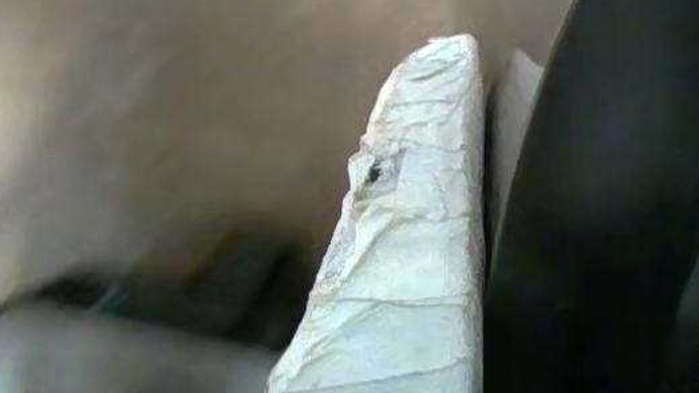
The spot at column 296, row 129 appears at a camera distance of 0.858 meters.
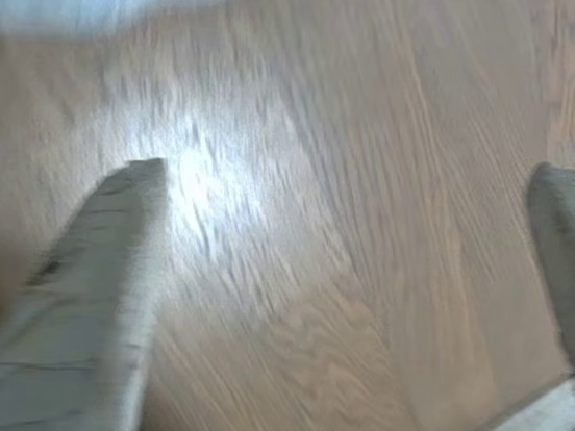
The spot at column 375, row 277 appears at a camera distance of 0.744 meters.
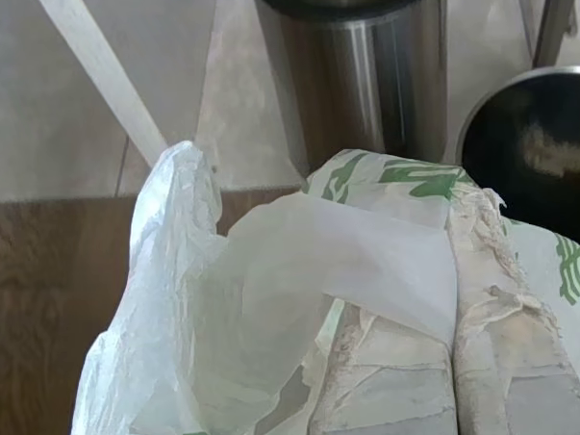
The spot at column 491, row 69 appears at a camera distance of 0.919 meters.
